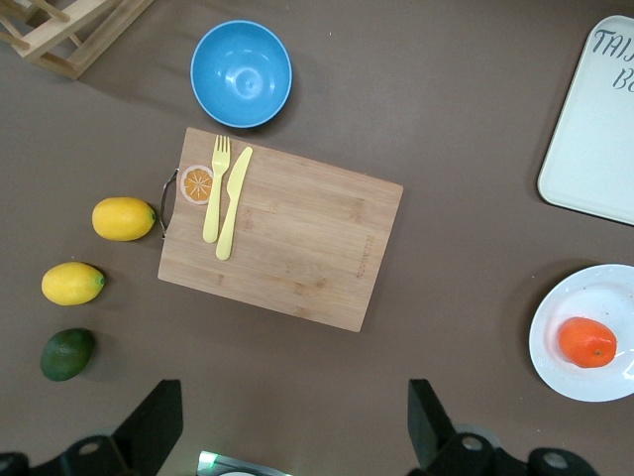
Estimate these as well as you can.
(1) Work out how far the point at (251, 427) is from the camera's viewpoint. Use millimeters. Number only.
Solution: 651
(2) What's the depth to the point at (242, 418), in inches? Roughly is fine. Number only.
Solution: 26
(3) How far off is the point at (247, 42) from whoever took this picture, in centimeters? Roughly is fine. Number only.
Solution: 52
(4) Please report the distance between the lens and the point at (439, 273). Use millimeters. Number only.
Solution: 600
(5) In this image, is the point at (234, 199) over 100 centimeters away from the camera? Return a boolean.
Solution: false
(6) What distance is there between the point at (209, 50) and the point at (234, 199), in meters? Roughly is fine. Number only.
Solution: 0.20
